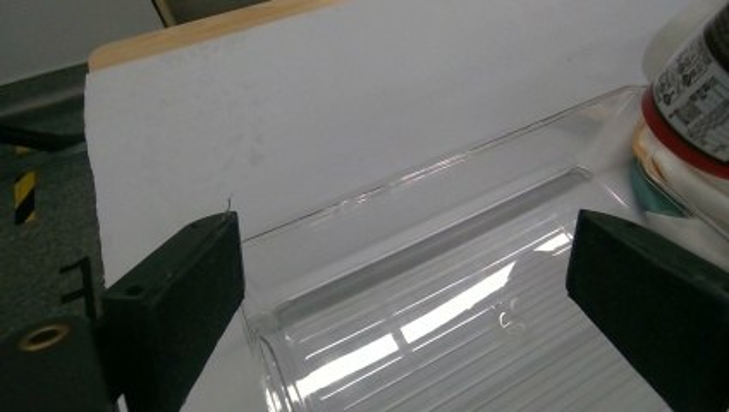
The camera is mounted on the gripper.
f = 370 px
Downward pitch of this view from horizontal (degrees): 57°
